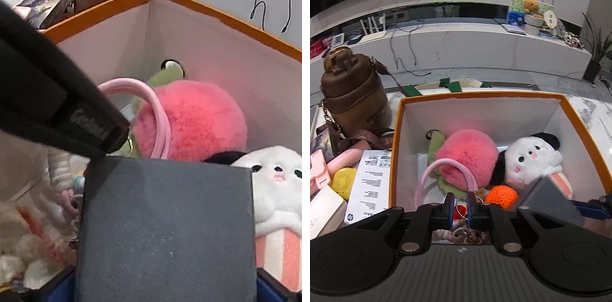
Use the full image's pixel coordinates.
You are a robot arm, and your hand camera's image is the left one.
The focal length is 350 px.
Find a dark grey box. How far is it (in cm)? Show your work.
Position in the image: (166, 249)
Edges: (78, 241), (253, 253)
Size in the image = sqrt((253 - 78)^2 + (253 - 241)^2) = 175 px
Real size ≈ 6.5 cm
Depth = focal length * real size / size in the image = 350 * 6.5 / 175 = 13.0 cm
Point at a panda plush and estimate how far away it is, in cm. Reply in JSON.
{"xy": [291, 198], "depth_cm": 19.3}
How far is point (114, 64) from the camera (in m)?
0.257
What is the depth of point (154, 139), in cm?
23.9
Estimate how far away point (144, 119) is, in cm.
24.7
